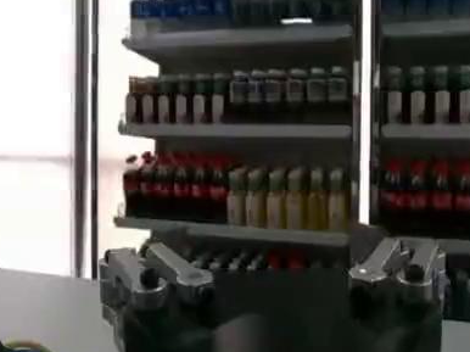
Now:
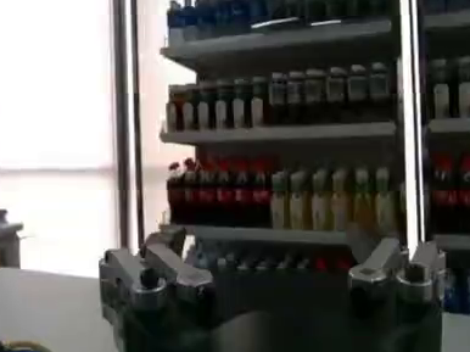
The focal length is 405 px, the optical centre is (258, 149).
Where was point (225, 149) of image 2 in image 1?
[184, 144]
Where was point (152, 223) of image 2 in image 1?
[106, 216]
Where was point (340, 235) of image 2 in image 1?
[295, 234]
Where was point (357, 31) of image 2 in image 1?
[318, 34]
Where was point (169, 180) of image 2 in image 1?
[126, 173]
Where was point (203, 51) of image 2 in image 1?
[167, 44]
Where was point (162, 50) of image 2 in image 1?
[124, 41]
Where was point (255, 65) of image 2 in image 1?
[217, 61]
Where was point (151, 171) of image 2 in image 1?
[106, 162]
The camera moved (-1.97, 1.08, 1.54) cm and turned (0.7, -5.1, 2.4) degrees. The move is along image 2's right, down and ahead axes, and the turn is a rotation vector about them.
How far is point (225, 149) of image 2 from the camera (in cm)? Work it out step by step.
In image 1: (184, 144)
Lens distortion: small
Corrected for the turn = (184, 144) rotated by (-0.7, 5.1, -2.4) degrees = (221, 151)
Disparity in x = 221 - 225 = -4 px, too small to triangulate
Depth by eye ≈ 185.9 cm
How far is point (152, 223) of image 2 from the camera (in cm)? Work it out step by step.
In image 1: (106, 216)
Lens distortion: small
Corrected for the turn = (106, 216) rotated by (-0.7, 5.1, -2.4) degrees = (149, 225)
Disparity in x = 149 - 152 = -3 px, too small to triangulate
Depth by eye ≈ 237.1 cm
